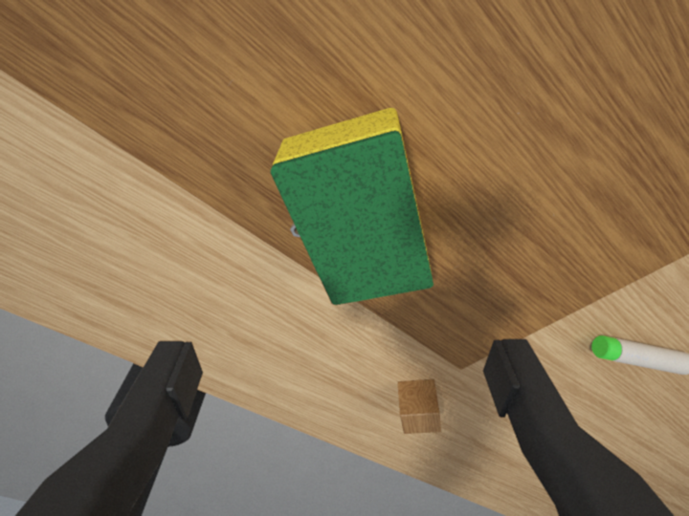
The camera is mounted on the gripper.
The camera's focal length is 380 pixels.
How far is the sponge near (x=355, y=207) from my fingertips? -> 10.5 cm.
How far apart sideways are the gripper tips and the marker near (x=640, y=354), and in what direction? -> Right: 23.5 cm.
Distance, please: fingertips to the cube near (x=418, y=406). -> 26.8 cm.
